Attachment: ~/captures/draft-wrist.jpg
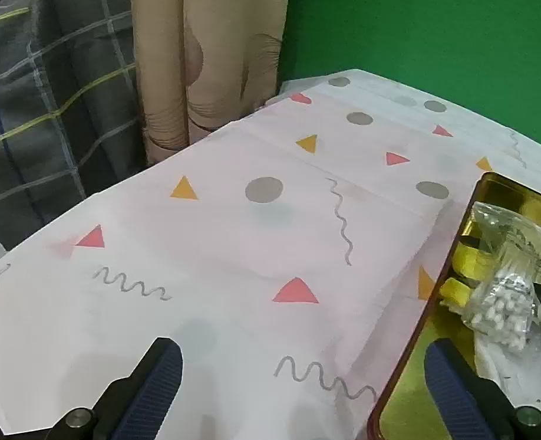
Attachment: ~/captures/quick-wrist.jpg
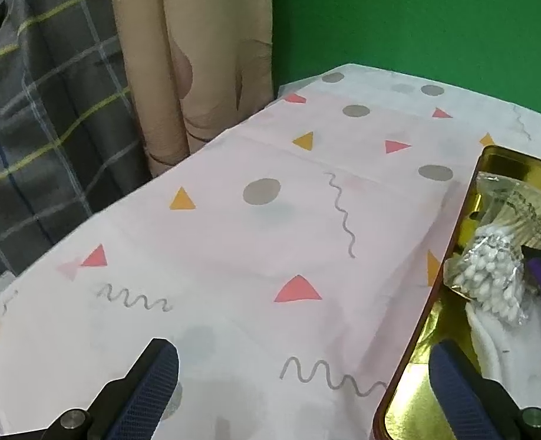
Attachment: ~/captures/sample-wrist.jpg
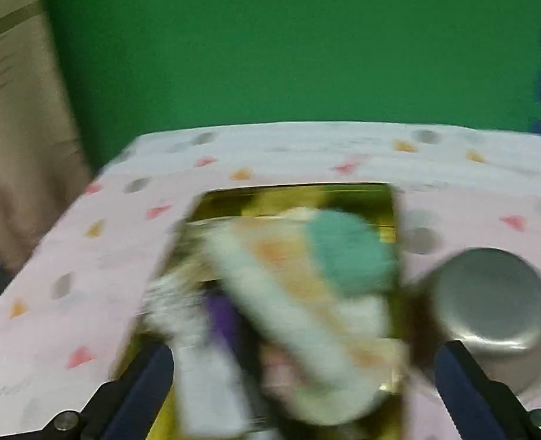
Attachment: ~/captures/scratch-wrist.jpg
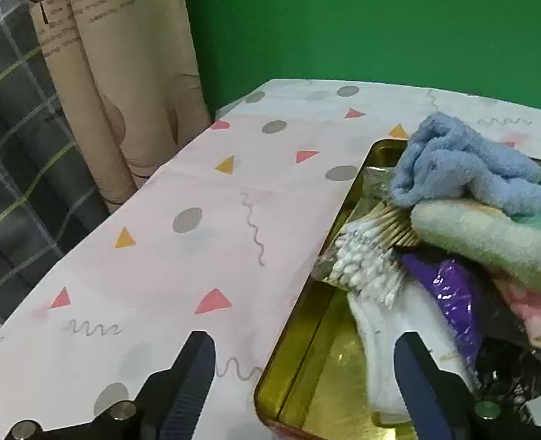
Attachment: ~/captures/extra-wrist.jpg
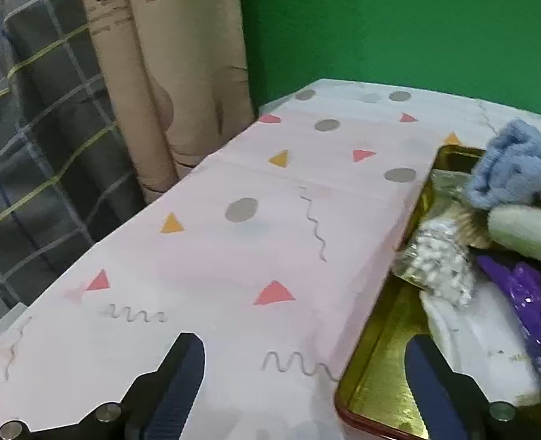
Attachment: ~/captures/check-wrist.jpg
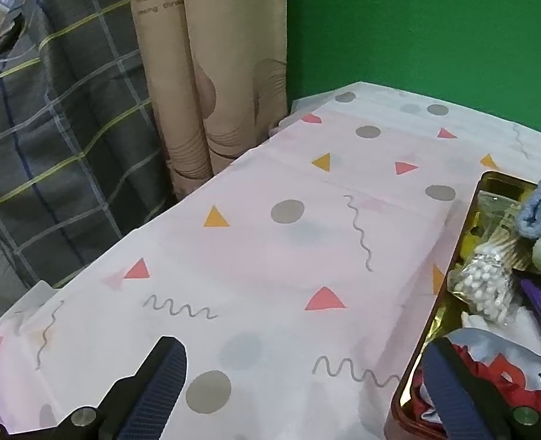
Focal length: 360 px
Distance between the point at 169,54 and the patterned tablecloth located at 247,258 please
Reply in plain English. The segment joining the point at 169,54 and the patterned tablecloth located at 247,258 has a length of 11.8 in.
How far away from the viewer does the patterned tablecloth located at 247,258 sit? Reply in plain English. Seen from the camera, the patterned tablecloth located at 247,258 lies at a depth of 12.2 in.
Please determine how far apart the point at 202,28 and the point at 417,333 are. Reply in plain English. The point at 202,28 and the point at 417,333 sit about 15.9 in from each other.
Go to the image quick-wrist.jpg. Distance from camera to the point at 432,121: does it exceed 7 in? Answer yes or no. Yes.
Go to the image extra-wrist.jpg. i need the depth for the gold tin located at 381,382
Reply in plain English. Measured from the camera, the gold tin located at 381,382 is 7.4 in away.
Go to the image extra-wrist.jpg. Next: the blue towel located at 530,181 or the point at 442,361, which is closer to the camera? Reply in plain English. Of the blue towel located at 530,181 and the point at 442,361, the camera is closer to the point at 442,361.
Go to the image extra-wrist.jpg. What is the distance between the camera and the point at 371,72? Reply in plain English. The picture puts the point at 371,72 at a depth of 20.3 in.
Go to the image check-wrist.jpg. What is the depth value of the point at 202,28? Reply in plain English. The point at 202,28 lies at roughly 15.7 in from the camera.
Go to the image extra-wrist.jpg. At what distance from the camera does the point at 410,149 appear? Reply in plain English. The point at 410,149 sits 14.2 in from the camera.
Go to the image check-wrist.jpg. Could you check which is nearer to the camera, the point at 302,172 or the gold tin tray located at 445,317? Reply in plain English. Looking at the point at 302,172 and the gold tin tray located at 445,317, the camera sits closer to the gold tin tray located at 445,317.
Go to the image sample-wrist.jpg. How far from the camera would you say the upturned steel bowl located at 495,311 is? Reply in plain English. The camera sees the upturned steel bowl located at 495,311 at a depth of 7.3 in.
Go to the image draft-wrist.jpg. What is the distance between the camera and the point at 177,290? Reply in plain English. The point at 177,290 sits 9.4 in from the camera.
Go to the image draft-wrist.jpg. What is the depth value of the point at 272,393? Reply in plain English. The point at 272,393 lies at roughly 7.2 in from the camera.
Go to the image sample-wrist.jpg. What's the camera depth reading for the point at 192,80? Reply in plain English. The camera is separated from the point at 192,80 by 20.7 in.
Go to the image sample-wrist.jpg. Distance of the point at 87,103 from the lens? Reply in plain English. As far as I can tell, the point at 87,103 is 24.6 in from the camera.
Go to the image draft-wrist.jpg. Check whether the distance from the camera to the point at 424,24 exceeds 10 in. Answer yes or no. Yes.
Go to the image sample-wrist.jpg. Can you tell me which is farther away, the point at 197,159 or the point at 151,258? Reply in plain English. Measured from the camera, the farther of the point at 197,159 and the point at 151,258 is the point at 197,159.
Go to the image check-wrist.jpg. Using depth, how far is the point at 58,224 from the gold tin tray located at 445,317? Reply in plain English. The straight-line distance between the point at 58,224 and the gold tin tray located at 445,317 is 26.4 in.
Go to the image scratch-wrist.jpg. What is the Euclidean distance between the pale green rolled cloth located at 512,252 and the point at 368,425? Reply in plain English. Measured point to point, the pale green rolled cloth located at 512,252 and the point at 368,425 are 4.7 in apart.
